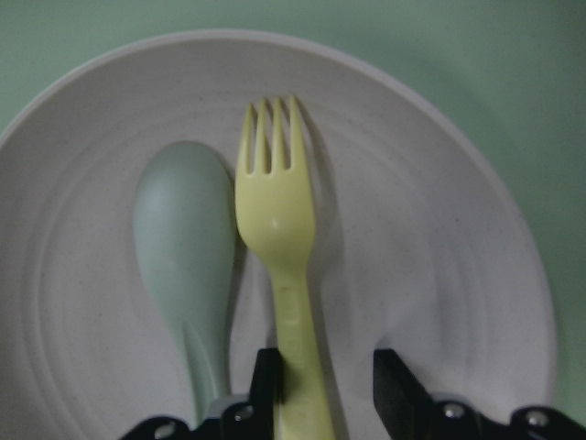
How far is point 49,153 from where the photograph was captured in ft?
0.478

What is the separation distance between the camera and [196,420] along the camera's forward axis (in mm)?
161

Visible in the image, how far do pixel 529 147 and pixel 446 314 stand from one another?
0.060 m

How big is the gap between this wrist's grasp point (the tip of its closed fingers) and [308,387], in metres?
0.017

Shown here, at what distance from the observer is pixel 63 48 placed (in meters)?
0.158

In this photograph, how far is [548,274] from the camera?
0.459ft

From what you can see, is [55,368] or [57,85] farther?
[55,368]

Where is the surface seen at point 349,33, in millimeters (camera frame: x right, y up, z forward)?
(18, 62, 141)

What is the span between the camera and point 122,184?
0.155 metres

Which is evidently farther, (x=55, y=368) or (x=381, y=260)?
(x=55, y=368)

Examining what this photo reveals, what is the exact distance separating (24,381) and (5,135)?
0.096 m

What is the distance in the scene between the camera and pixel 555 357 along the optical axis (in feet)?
0.400

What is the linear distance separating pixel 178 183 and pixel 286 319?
0.191 feet

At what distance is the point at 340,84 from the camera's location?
0.125 m

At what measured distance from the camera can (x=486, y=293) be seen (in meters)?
0.131

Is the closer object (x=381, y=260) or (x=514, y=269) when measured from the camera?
(x=514, y=269)

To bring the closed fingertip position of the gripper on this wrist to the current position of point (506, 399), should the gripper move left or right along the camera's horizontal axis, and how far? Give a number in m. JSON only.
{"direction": "right", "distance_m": 0.053}

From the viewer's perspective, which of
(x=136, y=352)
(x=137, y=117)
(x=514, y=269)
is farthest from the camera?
(x=136, y=352)

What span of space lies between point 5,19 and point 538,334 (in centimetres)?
21.5

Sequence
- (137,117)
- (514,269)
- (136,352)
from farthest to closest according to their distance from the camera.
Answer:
(136,352), (137,117), (514,269)

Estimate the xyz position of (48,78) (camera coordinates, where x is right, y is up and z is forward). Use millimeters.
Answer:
(-93, 54, 161)

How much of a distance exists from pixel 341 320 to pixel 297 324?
0.058ft

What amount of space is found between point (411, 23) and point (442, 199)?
0.058m

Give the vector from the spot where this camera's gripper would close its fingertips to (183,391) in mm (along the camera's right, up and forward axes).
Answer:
(-55, -9, 5)

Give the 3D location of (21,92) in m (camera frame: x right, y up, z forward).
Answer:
(-0.105, 0.050, 0.163)

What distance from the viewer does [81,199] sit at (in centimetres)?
15.6

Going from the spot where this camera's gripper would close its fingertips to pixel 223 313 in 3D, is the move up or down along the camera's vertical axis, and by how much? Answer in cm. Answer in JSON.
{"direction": "up", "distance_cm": 2.5}
